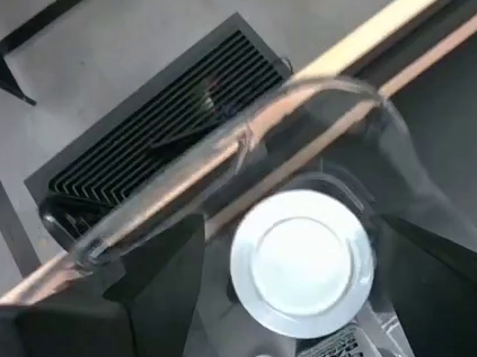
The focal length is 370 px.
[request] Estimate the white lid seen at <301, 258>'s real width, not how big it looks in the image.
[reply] Probably around 35 millimetres.
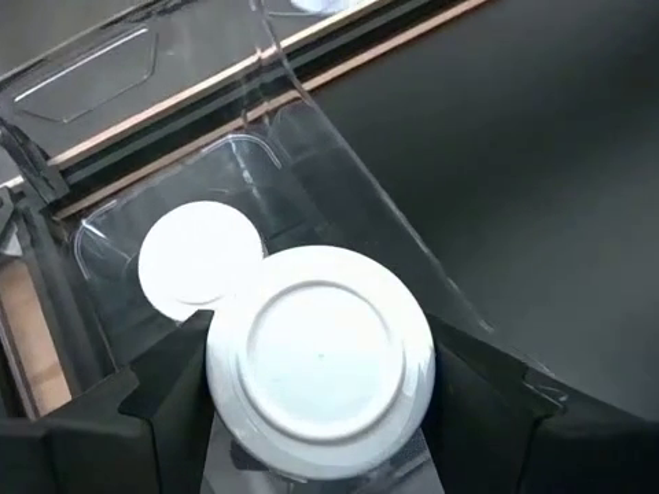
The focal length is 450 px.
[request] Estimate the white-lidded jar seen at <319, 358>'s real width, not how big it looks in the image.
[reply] Probably around 44 millimetres.
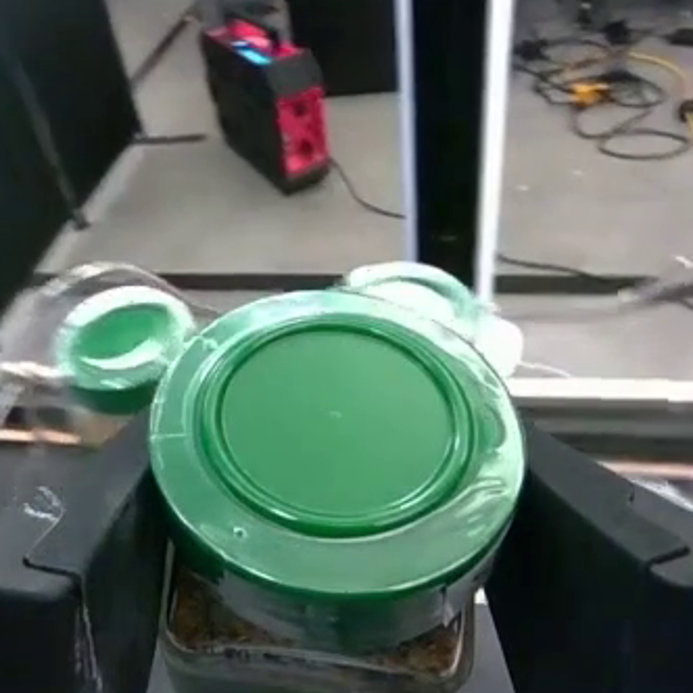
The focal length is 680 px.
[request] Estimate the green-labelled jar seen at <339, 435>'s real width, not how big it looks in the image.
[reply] Probably around 45 millimetres.
